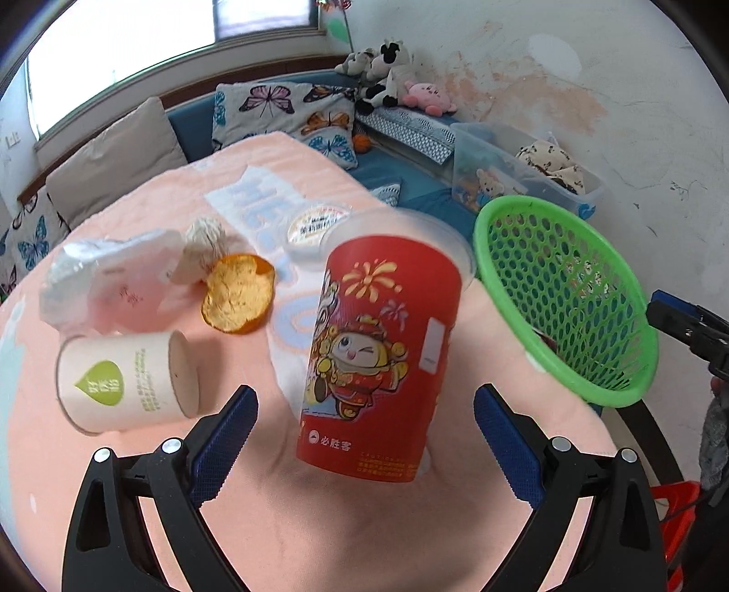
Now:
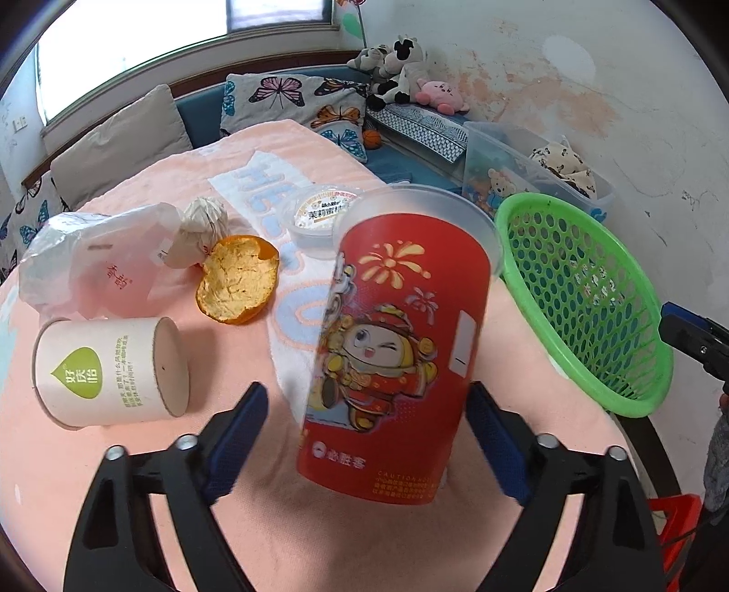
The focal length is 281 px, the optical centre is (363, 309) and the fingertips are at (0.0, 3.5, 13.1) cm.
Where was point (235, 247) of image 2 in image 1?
[235, 264]
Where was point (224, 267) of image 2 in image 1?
[226, 283]
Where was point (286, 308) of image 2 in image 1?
[283, 317]
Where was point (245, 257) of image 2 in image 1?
[244, 273]
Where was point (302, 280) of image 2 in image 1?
[296, 291]
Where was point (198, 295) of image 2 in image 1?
[203, 309]
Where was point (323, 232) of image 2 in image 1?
[313, 247]
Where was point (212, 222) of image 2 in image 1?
[212, 241]
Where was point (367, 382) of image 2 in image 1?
[350, 379]
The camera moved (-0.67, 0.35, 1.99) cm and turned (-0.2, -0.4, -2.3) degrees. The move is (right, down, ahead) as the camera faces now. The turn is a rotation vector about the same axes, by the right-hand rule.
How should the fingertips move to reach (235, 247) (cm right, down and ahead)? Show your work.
Same point in image 1: (235, 264)
Lens distortion: too large to triangulate
Depth ≈ 16.5 cm
Right of the camera ≈ -8.3 cm
Down from the camera ≈ -4.1 cm
Offset = (right, down, depth) − fingertips = (-8.3, -4.1, 16.5) − (0.0, 3.5, 13.1) = (-8.3, -7.6, 3.4) cm
Between the fingers? no
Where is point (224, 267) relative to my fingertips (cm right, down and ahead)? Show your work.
Same point in image 1: (226, 283)
Lens distortion: small
With the camera's turn undone = (226, 283) rotated by (0.2, 0.4, 2.3) degrees = (230, 277)
Shift in y = 277 − 267 = 10 px
Pixels from centre = 277 − 309 = -32 px
Depth = (focal length × move down − pixels from centre × move ahead) / shift = (281 × 0.35 − (-32) × 1.99) / 10 = (98.35 − (-63.68)) / 10 = 162.03 / 10 = 16.2 cm
Right of the camera ≈ -8.8 cm
Down from the camera ≈ -2.7 cm
Offset = (right, down, depth) − fingertips = (-8.8, -2.7, 16.2) − (0.0, 3.5, 13.1) = (-8.8, -6.2, 3.1) cm
Between the fingers? no
